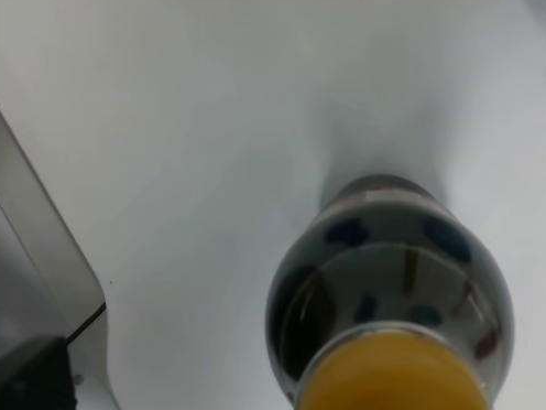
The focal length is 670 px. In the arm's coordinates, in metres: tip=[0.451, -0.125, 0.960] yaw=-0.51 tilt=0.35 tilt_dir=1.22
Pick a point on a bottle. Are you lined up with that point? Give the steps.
Bottle: pixel (393, 282)
Going straight down, the gripper lands at: (337, 383)
Offset right in the picture ≈ 0.012 m
Offset up in the picture ≈ 0.015 m
Picture right, in the arm's axes = (cos(yaw), sin(yaw)) = (cos(-0.51), sin(-0.51)) = (0.873, -0.488)
Picture up, in the arm's axes = (-sin(yaw), cos(yaw)) = (0.488, 0.873)
Move = offset right × picture right + offset up × picture up = 0.012 × (0.873, -0.488) + 0.015 × (0.488, 0.873) = (0.018, 0.007) m
Target = tip + move = (0.451, -0.125) + (0.018, 0.007) = (0.469, -0.118) m
Length of the move = √(0.018² + 0.007²) = 0.019 m
Lined up (within 0.02 m)? 0.019 < 0.02, so yes
